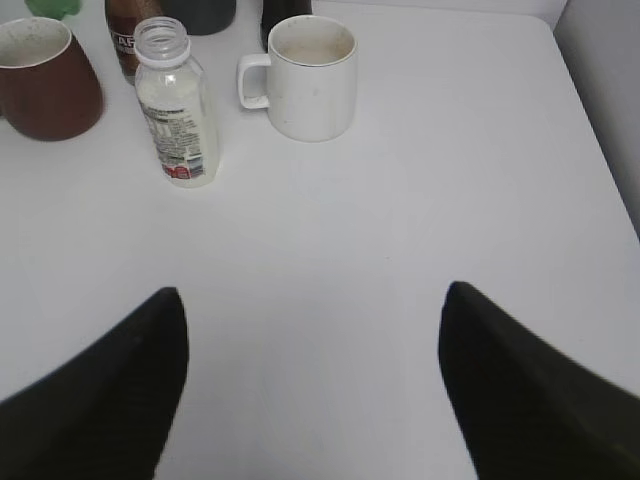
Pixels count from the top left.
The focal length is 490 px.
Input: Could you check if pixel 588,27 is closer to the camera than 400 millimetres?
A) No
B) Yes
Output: A
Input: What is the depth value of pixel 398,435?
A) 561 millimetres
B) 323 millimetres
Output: B
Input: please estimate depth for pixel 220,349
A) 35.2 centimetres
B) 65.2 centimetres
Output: A
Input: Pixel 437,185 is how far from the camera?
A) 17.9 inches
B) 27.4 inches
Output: A
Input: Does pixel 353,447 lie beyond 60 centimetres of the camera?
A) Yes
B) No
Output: B
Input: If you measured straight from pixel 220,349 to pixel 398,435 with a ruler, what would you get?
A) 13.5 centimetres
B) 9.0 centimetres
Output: A
